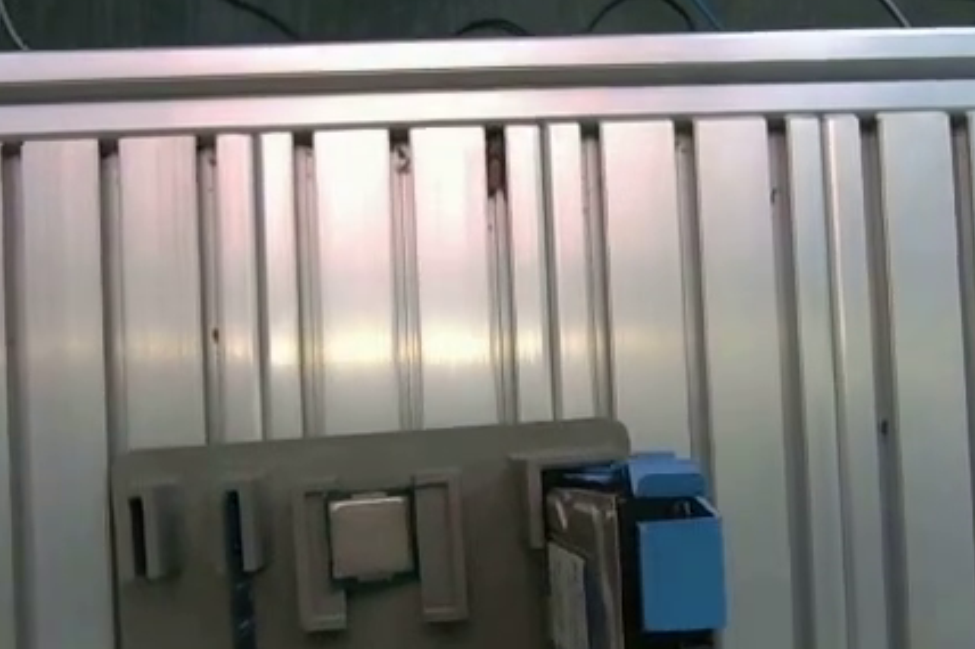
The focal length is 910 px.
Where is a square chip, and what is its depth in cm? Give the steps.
Position in the image: (367, 536)
Edge pixels: (368, 495), (373, 581)
Apparent size = sqrt((373 - 368)^2 + (581 - 495)^2) = 86 px
Actual size: about 3.4 cm
Distance from the camera = focal length * actual size / apparent size = 910 * 3.4 / 86 = 36.0 cm
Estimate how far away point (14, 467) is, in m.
0.369
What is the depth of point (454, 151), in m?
0.376
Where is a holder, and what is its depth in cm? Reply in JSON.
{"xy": [192, 645], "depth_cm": 35.8}
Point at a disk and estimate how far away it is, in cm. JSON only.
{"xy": [611, 620], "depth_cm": 22.5}
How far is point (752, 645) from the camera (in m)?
0.374
